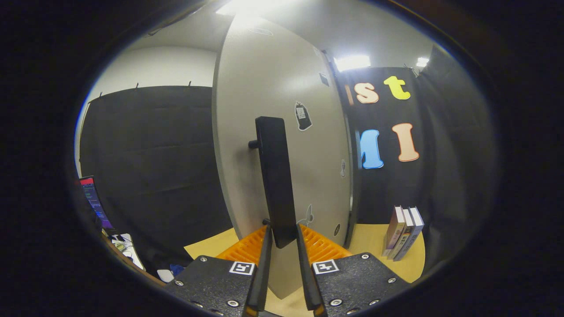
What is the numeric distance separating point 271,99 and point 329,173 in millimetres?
157

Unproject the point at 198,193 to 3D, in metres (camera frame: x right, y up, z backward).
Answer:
(-0.636, -0.248, -0.898)

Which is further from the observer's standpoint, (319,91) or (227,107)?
(319,91)

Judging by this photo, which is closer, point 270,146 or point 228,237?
point 270,146

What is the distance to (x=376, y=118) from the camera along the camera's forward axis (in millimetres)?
688

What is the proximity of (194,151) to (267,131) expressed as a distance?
103.8 cm

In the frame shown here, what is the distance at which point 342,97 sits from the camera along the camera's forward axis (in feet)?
0.94

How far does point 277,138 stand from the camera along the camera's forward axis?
11.1cm

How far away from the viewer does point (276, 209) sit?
0.364ft

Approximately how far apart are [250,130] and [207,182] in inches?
40.62

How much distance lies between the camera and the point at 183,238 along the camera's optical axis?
2.336 ft

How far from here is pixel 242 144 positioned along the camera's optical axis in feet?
0.37

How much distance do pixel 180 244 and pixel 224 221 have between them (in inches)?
17.71

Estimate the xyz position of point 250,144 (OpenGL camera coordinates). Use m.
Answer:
(-0.030, 0.019, -0.117)

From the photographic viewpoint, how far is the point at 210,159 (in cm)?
100.8

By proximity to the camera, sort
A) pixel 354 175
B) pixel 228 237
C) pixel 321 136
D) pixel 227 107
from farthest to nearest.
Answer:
pixel 228 237
pixel 354 175
pixel 321 136
pixel 227 107

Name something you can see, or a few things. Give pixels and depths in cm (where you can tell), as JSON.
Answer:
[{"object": "pale cabinet door", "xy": [269, 97], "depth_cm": 13.5}, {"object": "wooden tabletop", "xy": [370, 240]}, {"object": "screen", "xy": [94, 200]}]

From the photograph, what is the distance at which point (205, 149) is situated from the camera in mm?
982
